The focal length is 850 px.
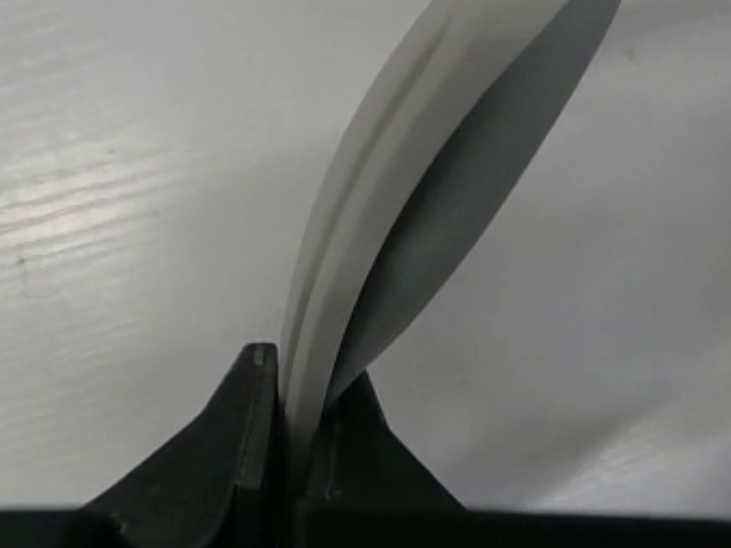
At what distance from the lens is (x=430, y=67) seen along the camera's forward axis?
0.101 meters

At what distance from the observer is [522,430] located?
257mm

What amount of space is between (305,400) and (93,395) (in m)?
0.137

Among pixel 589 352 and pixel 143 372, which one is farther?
pixel 589 352

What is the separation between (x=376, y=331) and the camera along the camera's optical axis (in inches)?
4.43

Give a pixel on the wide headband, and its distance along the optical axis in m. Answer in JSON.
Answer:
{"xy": [505, 55], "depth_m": 0.096}

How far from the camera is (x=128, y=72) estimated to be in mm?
226

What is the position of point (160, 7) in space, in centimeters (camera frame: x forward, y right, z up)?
(22.7, -5.5, 7.2)

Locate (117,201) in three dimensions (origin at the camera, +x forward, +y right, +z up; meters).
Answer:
(0.228, -0.067, 0.020)

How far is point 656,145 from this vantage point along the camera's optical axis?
261mm

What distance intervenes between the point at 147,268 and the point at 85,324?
0.023m

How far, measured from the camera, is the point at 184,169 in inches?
9.10

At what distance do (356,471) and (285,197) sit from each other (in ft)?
0.496

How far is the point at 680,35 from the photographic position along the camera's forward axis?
0.853ft

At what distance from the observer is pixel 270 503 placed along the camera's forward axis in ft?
0.330

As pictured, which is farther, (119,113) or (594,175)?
(594,175)

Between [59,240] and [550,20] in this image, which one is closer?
[550,20]

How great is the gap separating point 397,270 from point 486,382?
0.496 feet
